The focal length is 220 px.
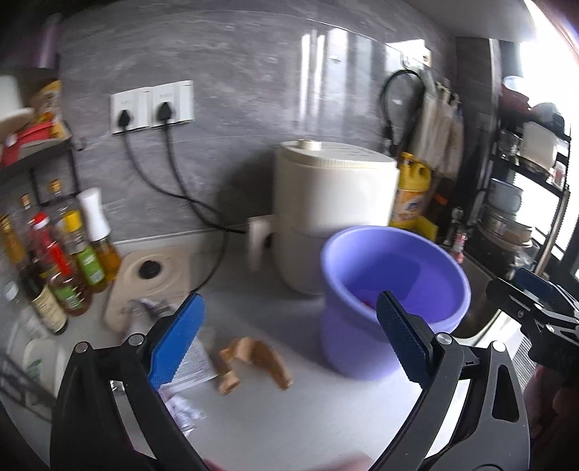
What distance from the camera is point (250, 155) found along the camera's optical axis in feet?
1.505

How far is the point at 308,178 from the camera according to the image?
30.3 cm

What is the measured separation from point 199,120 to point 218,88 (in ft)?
0.247

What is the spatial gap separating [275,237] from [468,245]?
63.2 cm

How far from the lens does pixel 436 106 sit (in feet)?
1.541

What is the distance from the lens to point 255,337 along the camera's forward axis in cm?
32.5

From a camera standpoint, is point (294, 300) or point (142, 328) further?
point (294, 300)

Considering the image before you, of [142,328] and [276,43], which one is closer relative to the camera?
[142,328]

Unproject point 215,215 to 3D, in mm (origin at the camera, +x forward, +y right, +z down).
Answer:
(497, -170, -39)

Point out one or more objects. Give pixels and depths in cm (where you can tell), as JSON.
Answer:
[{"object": "purple plastic bucket", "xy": [397, 291]}, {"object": "white appliance", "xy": [329, 203], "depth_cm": 31.2}, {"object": "beige board", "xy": [152, 275], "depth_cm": 37.9}, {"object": "brown crumpled paper scrap", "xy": [268, 358], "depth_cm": 27.3}]

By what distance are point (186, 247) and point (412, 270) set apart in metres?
0.467

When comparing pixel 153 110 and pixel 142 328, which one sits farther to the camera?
pixel 153 110

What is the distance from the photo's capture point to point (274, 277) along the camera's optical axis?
45.1 cm

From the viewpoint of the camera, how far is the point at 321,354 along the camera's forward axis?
30.3 centimetres

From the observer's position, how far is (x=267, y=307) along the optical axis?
382 millimetres

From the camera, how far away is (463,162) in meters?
0.562

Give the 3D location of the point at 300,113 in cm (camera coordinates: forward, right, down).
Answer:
(44.7, 2.6, -26.4)

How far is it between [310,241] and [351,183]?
0.109m
